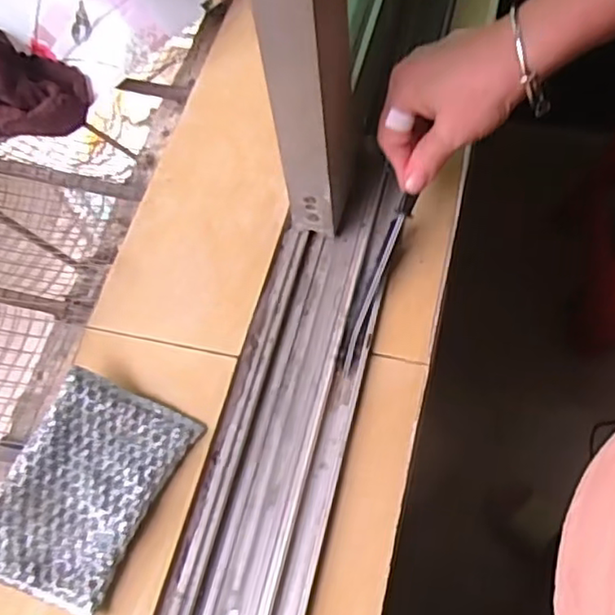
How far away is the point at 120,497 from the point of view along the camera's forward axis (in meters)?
0.405

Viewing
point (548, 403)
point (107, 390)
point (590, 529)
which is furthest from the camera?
point (548, 403)

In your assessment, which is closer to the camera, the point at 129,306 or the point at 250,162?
the point at 129,306

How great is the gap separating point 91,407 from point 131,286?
0.317ft

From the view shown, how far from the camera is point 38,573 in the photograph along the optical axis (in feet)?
1.299

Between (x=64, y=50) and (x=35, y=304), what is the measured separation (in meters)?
0.223

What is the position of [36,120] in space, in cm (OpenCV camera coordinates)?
(-21.9, -15.1, 54.8)

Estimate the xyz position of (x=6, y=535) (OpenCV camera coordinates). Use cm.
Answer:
(-17.5, 13.3, 39.4)

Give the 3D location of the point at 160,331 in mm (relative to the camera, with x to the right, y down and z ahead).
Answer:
(-102, 17, 466)

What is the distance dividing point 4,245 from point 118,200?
0.322 feet

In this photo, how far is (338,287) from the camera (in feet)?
1.544

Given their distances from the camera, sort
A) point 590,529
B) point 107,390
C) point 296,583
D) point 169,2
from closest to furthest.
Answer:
point 590,529 → point 296,583 → point 107,390 → point 169,2

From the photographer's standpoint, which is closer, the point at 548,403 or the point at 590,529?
the point at 590,529

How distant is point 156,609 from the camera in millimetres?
392

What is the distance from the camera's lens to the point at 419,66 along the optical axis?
15.16 inches

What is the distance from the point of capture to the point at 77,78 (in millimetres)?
567

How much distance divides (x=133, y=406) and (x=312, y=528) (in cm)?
14.0

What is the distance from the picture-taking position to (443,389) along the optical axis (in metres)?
1.458

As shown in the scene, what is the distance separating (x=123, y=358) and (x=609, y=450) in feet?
1.051

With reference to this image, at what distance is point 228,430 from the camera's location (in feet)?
1.433

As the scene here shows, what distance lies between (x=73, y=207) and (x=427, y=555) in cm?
85.3

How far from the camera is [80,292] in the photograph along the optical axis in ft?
1.692

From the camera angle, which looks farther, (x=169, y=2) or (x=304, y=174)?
(x=169, y=2)
